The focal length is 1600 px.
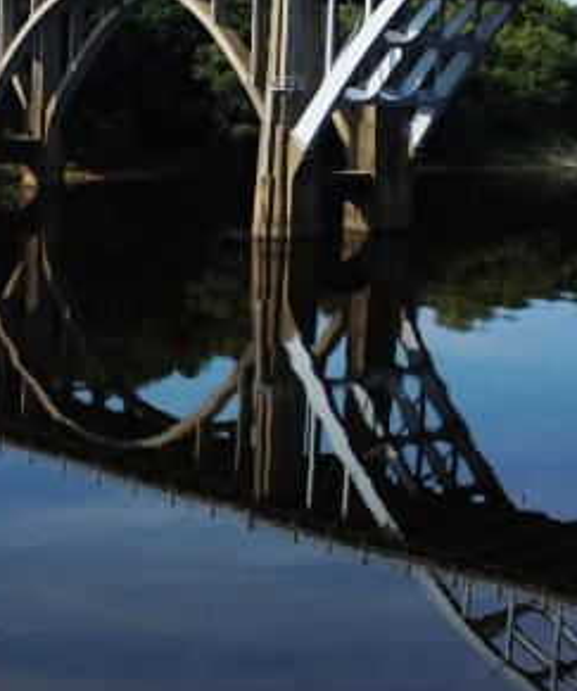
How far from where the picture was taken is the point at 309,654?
781 inches

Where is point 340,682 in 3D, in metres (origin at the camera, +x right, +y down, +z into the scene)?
(0.60, 3.93, 18.99)

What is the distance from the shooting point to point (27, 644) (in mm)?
19806

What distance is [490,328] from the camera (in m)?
45.0

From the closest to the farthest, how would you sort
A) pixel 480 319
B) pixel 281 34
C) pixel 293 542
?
pixel 293 542, pixel 480 319, pixel 281 34

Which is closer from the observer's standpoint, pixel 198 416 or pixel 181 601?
pixel 181 601

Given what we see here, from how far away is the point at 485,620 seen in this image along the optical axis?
21259 millimetres

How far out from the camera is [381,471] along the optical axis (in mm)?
29228

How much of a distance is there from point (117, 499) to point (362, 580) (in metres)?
5.36

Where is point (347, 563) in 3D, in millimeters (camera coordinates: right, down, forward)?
(857, 3169, 23577)

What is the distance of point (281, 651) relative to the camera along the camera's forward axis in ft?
65.2

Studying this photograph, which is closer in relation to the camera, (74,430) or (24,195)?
(74,430)

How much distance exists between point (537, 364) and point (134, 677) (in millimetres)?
22602

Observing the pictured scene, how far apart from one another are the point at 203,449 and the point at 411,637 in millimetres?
10419

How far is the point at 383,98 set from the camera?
57858mm

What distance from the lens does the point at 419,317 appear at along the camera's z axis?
46.6 m

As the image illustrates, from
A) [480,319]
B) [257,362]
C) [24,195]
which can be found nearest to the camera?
[257,362]

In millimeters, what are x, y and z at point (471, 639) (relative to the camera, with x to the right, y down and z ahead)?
(2292, 3692, 20502)

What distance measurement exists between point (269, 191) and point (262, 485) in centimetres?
3229

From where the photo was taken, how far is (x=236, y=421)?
32.7 metres

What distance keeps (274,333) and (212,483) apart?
15450mm

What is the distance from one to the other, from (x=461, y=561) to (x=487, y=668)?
13.7 feet

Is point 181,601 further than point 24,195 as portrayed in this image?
No
